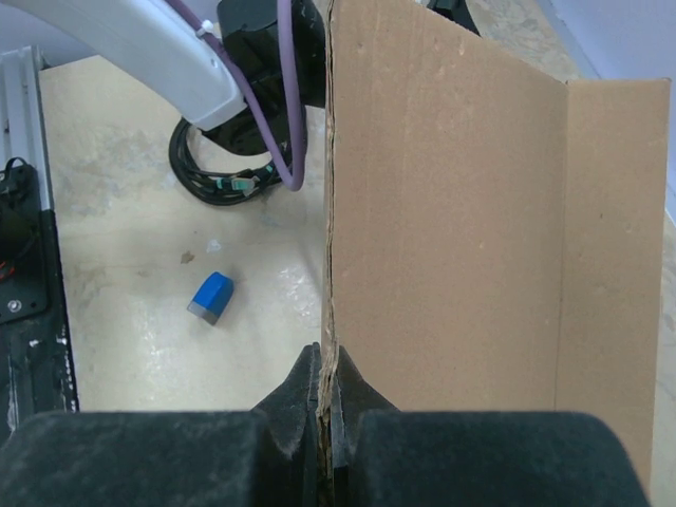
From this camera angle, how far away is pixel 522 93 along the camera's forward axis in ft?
0.701

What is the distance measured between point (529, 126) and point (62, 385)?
51.4 cm

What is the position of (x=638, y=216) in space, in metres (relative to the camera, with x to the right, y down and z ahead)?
(0.160, -0.020, 0.244)

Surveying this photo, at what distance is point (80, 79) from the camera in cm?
62.9

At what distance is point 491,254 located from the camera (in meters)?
0.206

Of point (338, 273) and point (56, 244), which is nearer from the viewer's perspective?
point (338, 273)

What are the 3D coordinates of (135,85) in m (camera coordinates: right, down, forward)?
(-0.277, -0.230, 0.623)

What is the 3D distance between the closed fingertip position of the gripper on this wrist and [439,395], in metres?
0.064

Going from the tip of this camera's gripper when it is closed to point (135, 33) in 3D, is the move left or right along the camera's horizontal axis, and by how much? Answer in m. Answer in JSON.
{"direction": "left", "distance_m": 0.127}

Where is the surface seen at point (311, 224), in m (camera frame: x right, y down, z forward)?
(-0.032, -0.034, 0.546)

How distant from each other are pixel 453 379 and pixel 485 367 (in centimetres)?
2.5

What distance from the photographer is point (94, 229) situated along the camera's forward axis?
0.551 meters

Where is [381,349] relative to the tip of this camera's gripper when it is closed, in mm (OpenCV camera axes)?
(19, 5, 13)

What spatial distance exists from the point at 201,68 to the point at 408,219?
23.8 centimetres

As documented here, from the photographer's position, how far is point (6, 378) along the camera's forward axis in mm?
485

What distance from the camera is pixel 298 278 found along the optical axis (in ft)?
1.719

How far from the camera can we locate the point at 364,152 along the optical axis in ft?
0.499

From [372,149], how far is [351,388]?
3.31 inches

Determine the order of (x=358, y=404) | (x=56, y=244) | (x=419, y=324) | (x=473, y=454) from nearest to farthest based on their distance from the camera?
(x=473, y=454) < (x=358, y=404) < (x=419, y=324) < (x=56, y=244)

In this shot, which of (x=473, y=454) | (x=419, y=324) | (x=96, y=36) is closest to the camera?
(x=473, y=454)

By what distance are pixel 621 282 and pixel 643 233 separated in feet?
0.092

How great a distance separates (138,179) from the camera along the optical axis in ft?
1.881

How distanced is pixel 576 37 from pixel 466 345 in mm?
619

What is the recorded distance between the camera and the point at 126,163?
1.907 feet

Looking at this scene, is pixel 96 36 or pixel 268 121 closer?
pixel 96 36

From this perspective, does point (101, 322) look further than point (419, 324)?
Yes

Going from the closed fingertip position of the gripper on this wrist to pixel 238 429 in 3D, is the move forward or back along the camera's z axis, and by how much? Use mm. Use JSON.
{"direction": "back", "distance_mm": 114}
